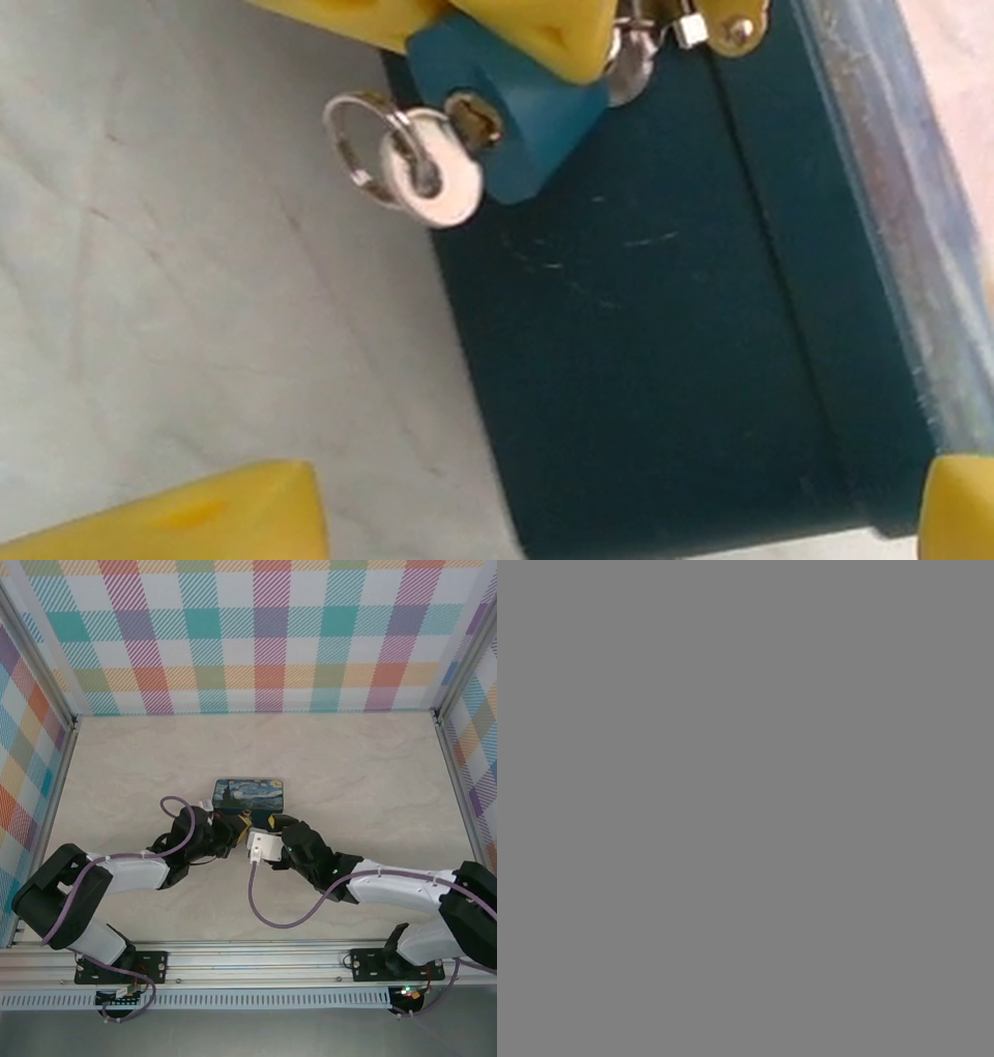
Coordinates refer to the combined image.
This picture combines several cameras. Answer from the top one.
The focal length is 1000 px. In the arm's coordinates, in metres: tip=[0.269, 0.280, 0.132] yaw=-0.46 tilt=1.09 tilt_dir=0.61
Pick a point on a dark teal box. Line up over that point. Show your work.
Dark teal box: at (669, 288)
Where the gripper would land: (163, 554)
Error right in the picture ~ 0.035 m
Error up in the picture ~ 0.034 m
Picture right, in the arm's axes = (cos(yaw), sin(yaw)) = (cos(-0.46), sin(-0.46)) = (0.896, -0.444)
Picture up, in the arm's axes = (-sin(yaw), cos(yaw)) = (0.444, 0.896)
Move = error right * picture right + error up * picture up = 0.035 * (0.896, -0.444) + 0.034 * (0.444, 0.896) = (0.046, 0.015) m
New position = tip + move = (0.269, 0.280) + (0.046, 0.015) = (0.315, 0.295) m
Length of the move = sqrt(0.046**2 + 0.015**2) = 0.048 m
Lined up already (within 0.02 m)? 0.048 >= 0.02, so no
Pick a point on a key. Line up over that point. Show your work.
Key: at (433, 171)
Where the gripper would land: (163, 554)
Error right in the picture ~ -0.011 m, ignoring height (the point only appears right of the landing spot because of the viewpoint)
Error up in the picture ~ 0.038 m
Picture right, in the arm's axes = (cos(yaw), sin(yaw)) = (cos(-0.46), sin(-0.46)) = (0.896, -0.444)
Picture up, in the arm's axes = (-sin(yaw), cos(yaw)) = (0.444, 0.896)
Move = error right * picture right + error up * picture up = -0.011 * (0.896, -0.444) + 0.038 * (0.444, 0.896) = (0.007, 0.039) m
New position = tip + move = (0.269, 0.280) + (0.007, 0.039) = (0.276, 0.319) m
Length of the move = sqrt(0.007**2 + 0.039**2) = 0.040 m
Lined up already (within 0.02 m)? 0.040 >= 0.02, so no
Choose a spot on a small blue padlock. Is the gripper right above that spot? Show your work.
Small blue padlock: at (523, 98)
Where the gripper would land: (163, 554)
Error right in the picture ~ -0.002 m
Error up in the picture ~ 0.049 m
Picture right, in the arm's axes = (cos(yaw), sin(yaw)) = (cos(-0.46), sin(-0.46)) = (0.896, -0.444)
Picture up, in the arm's axes = (-sin(yaw), cos(yaw)) = (0.444, 0.896)
Move = error right * picture right + error up * picture up = -0.002 * (0.896, -0.444) + 0.049 * (0.444, 0.896) = (0.020, 0.045) m
New position = tip + move = (0.269, 0.280) + (0.020, 0.045) = (0.289, 0.325) m
Length of the move = sqrt(0.020**2 + 0.045**2) = 0.049 m
Lined up (within 0.02 m)? 0.049 >= 0.02, so no
